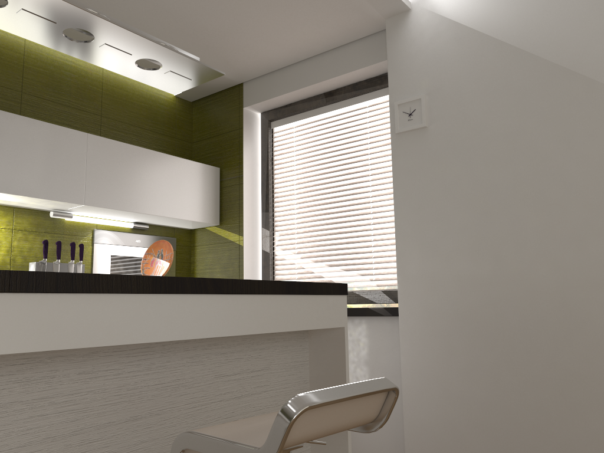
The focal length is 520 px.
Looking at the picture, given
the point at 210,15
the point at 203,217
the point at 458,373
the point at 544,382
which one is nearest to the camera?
the point at 544,382

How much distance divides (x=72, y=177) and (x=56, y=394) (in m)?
1.76

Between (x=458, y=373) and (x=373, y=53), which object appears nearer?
(x=458, y=373)

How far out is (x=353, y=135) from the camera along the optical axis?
3.45 metres

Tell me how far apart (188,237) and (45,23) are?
7.89 ft

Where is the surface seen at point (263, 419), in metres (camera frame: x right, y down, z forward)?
(-0.10, 0.51, 1.39)

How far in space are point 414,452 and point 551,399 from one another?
2.42 ft

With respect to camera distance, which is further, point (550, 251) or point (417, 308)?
point (417, 308)

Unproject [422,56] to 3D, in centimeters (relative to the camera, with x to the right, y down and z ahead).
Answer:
(66, -93, 286)

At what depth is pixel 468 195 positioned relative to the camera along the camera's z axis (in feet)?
8.59

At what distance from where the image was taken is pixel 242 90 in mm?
3867

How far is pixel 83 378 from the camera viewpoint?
5.16ft

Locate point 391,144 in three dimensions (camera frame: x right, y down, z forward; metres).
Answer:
(0.50, -0.46, 2.92)

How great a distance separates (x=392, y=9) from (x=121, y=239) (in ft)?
7.38

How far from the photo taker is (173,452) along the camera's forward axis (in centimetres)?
130

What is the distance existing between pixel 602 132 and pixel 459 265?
34.0 inches

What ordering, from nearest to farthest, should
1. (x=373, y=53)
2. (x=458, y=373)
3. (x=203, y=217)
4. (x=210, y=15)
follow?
1. (x=458, y=373)
2. (x=210, y=15)
3. (x=373, y=53)
4. (x=203, y=217)

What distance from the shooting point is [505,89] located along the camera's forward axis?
2559 millimetres

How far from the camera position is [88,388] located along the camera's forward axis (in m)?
1.58

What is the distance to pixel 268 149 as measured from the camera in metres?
3.86

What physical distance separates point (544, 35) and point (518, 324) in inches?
53.7

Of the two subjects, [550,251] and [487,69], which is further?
[487,69]

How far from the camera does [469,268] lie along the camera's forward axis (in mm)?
2575
